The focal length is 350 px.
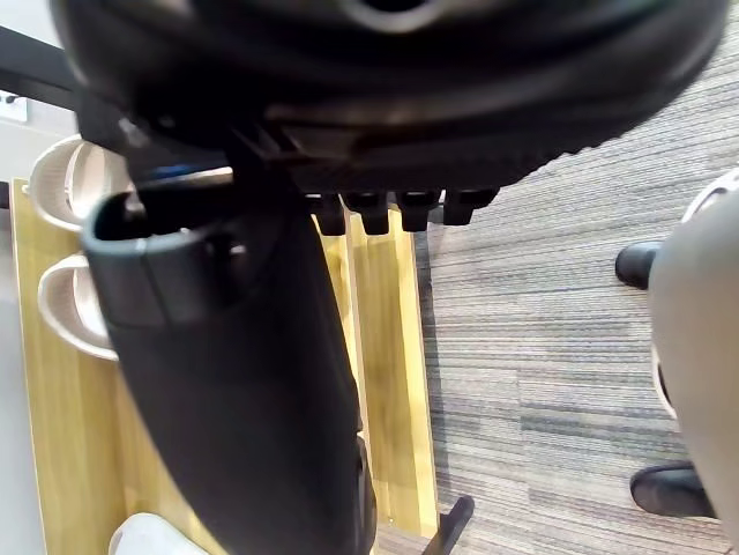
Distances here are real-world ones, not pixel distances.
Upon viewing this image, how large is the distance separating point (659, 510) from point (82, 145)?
29.90 inches

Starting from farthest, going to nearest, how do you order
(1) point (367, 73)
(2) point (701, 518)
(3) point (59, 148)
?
(2) point (701, 518) → (3) point (59, 148) → (1) point (367, 73)

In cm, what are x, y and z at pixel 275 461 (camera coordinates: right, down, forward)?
(-1.6, 2.8, 5.3)

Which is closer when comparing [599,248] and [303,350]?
[303,350]

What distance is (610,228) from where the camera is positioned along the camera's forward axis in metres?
0.503

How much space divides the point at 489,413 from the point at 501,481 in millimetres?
115

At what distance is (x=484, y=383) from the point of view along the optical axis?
1.992ft

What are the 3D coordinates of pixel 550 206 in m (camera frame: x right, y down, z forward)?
(0.270, -0.116, 0.545)

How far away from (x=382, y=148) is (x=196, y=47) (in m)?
0.025

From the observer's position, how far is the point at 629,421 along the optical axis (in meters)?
0.496

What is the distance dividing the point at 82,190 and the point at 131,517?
0.317 metres

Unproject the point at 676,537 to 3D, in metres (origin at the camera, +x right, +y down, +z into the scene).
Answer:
(0.412, 0.355, 0.467)

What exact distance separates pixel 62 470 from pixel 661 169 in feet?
2.581

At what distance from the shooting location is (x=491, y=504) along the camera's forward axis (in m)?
0.604

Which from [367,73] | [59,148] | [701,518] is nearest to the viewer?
[367,73]

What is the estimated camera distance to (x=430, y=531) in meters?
0.554

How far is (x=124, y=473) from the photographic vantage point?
14.29 inches

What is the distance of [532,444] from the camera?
56.7cm

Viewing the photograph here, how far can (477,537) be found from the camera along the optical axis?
0.618m

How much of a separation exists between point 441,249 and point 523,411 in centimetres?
30.8

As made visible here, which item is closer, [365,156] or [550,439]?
[365,156]

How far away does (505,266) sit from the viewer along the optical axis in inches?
22.95

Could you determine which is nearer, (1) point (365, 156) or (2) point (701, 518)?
(1) point (365, 156)
